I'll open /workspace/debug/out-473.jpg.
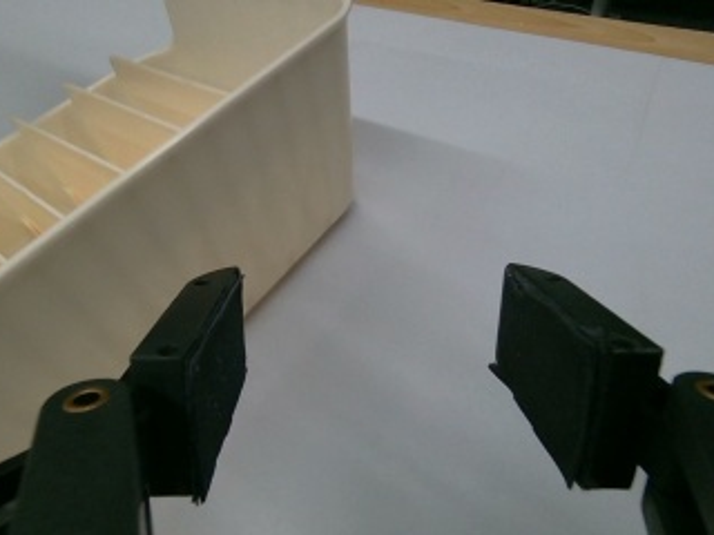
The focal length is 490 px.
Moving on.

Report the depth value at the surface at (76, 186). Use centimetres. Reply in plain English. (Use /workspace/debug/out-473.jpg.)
Somewhere near 22.1 cm.
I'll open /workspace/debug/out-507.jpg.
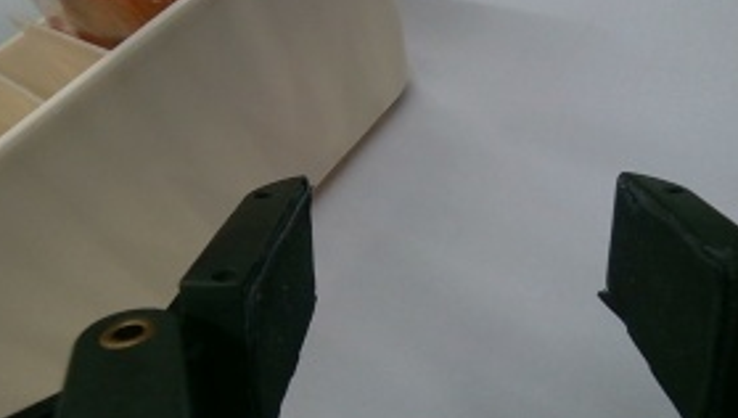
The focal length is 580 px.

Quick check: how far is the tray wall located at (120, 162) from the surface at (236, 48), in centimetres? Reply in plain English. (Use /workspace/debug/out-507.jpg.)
It's about 4.2 cm.
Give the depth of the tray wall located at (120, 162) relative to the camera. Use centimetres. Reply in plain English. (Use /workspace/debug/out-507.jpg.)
Somewhere near 14.1 cm.
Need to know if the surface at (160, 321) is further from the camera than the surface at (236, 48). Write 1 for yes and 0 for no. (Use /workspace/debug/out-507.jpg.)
0
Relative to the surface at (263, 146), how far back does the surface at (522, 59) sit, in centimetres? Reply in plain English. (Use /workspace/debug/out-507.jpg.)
Around 5.1 cm deeper.
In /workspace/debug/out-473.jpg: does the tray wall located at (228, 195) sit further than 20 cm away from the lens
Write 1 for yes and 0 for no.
0
